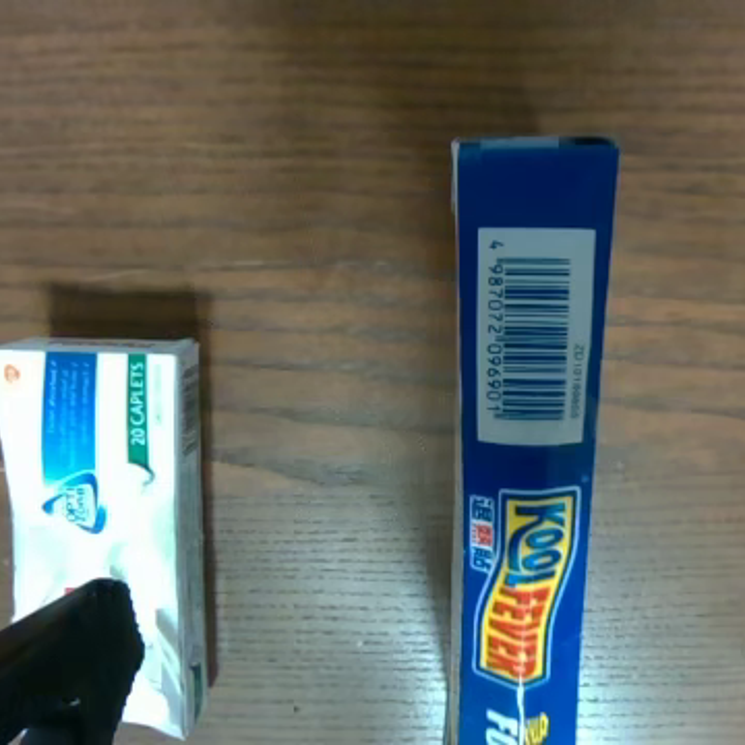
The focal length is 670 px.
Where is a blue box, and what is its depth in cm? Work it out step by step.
Location: (534, 183)
Endpoints: (459, 441), (593, 442)
Apparent span = √((593 − 459)² + (442 − 441)²) = 134 px
True span ≈ 2.2 cm
Distance from the camera = focal length × true span / apparent span = 670 × 2.2 / 134 = 11.0 cm
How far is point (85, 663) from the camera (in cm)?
8.4
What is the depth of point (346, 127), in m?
0.202
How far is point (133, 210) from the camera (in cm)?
20.5
